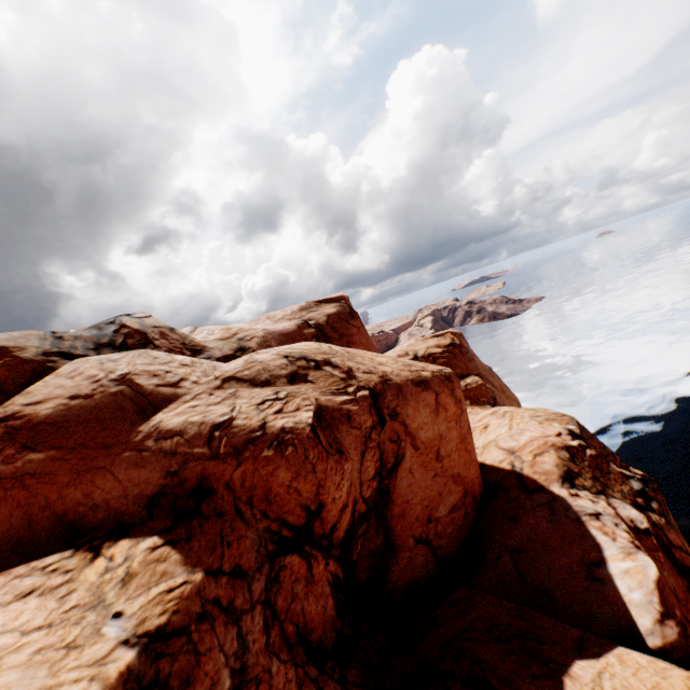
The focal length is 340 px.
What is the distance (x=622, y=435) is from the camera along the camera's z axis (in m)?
43.0

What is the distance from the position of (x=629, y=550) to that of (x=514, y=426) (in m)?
9.14

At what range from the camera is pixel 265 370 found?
15609mm

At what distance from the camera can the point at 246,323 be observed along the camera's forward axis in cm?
2538

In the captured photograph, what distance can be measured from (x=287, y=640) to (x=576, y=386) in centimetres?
6444

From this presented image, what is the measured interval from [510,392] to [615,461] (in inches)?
861

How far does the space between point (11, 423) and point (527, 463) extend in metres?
23.6

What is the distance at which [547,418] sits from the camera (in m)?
23.0

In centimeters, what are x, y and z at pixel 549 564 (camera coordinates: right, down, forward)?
(919, 987, 1552)

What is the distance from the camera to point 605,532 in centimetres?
1514

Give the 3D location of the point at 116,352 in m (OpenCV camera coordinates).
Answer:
(-10.62, 0.33, 16.06)

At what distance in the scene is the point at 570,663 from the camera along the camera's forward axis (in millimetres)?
10273

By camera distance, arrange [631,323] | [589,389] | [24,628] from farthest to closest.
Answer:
1. [631,323]
2. [589,389]
3. [24,628]

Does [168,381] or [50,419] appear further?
[168,381]

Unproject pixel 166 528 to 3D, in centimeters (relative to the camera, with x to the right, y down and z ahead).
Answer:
(-518, 533, 1001)

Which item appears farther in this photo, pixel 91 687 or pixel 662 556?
pixel 662 556

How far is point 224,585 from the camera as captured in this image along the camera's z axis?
9.35 meters

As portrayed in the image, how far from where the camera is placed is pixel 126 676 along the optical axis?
6.57 m

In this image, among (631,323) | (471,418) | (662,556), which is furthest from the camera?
(631,323)

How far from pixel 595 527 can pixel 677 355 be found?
60517mm

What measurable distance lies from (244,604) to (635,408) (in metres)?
57.0

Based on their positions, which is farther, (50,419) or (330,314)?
(330,314)

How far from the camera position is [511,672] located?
32.3 feet
